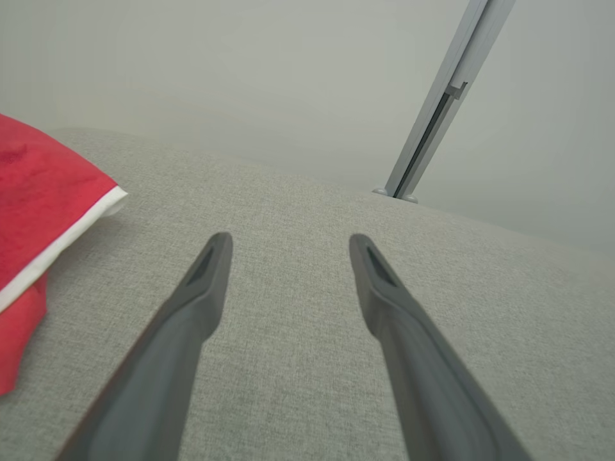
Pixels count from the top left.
<question>Work out how far the spot at <421, 280> is from the camera's viewpoint. Tell me briefly.</question>
<answer>About 0.292m.</answer>
<question>The spot at <398, 63> vs the spot at <431, 223>: is the first one farther from the camera? Reply YES or NO.</question>
<answer>YES.</answer>
<question>camera to the spot at <38, 58> distance pls
Tell me briefly.</question>
<answer>That's 0.620m.</answer>
<question>Find the distance between the spot at <501, 143> and the camera. Tell me briefly.</question>
<answer>0.676m or so.</answer>
<question>please estimate depth for the spot at <132, 141>
Tell me briefly.</question>
<answer>Looks like 0.404m.</answer>
<question>How much distance separates the camera from the spot at <72, 146>? Tell me briefly.</question>
<answer>0.361m.</answer>
<question>Could you work out the distance between the spot at <72, 146> and the spot at <132, 141>? Tell me briefly.</question>
<answer>The distance is about 0.069m.</answer>
